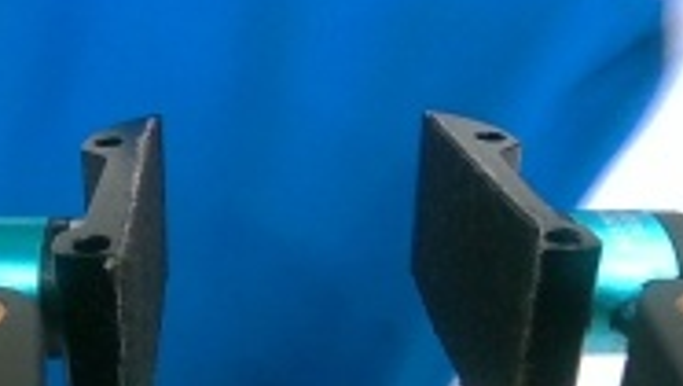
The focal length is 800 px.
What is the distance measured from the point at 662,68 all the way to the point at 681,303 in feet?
0.41

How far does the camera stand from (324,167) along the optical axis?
178 mm

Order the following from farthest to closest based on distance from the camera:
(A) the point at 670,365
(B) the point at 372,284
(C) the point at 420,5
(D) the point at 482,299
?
(C) the point at 420,5 > (B) the point at 372,284 > (D) the point at 482,299 > (A) the point at 670,365

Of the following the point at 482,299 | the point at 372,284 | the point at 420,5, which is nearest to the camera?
the point at 482,299

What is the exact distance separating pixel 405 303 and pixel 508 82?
2.16 inches

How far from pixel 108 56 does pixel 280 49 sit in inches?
1.62

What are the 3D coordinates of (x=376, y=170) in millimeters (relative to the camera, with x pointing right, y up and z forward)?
(7, 5, 177)

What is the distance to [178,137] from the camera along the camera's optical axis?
0.589 feet

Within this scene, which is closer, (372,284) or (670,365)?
(670,365)

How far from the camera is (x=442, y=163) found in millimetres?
108

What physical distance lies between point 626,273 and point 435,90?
10.6 cm

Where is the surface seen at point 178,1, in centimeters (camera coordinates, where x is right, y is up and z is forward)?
(-4.0, 4.7, 19.0)

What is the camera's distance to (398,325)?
16.8 cm

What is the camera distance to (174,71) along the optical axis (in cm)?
18.5

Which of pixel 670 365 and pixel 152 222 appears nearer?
pixel 670 365

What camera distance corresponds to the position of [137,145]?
0.338 feet

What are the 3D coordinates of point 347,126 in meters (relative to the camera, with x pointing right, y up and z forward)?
(0.001, 0.015, 0.181)

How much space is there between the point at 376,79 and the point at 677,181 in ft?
0.21

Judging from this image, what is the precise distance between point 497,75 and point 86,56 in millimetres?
95

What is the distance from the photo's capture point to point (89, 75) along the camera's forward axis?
0.18 m

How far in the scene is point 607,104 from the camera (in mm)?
182

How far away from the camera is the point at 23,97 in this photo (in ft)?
0.58
